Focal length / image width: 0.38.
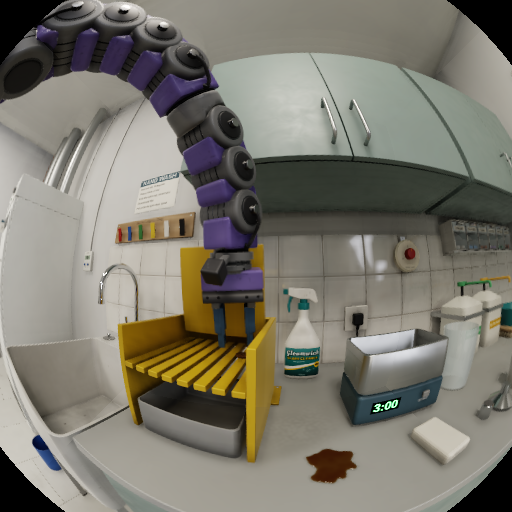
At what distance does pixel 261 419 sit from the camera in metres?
0.218

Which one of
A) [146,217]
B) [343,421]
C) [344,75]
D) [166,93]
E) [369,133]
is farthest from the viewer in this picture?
[146,217]

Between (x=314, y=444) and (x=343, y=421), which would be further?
(x=343, y=421)

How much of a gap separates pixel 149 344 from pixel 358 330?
0.615m

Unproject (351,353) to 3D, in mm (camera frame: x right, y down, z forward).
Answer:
(185, 189, 308)

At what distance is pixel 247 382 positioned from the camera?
0.188 meters

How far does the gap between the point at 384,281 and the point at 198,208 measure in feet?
2.526

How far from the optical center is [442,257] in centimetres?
52.2

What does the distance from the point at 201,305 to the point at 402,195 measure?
660 millimetres

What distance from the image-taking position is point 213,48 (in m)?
0.800

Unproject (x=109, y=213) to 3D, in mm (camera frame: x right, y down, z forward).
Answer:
(-865, -251, 888)

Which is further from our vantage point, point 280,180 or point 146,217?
point 146,217

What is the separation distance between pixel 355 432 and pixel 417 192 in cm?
64.5

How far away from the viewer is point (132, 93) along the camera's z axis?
1058mm

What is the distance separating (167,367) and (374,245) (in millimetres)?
694

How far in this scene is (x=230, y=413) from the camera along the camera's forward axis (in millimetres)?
295

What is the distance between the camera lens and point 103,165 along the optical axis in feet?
3.345

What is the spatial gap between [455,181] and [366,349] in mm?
543

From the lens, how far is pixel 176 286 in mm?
711

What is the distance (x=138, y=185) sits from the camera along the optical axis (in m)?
0.868

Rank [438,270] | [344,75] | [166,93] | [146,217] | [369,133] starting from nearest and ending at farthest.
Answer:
[166,93] → [369,133] → [344,75] → [438,270] → [146,217]

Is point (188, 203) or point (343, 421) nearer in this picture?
point (343, 421)

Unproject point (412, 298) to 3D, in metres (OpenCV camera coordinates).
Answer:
(0.576, 0.156, 0.532)
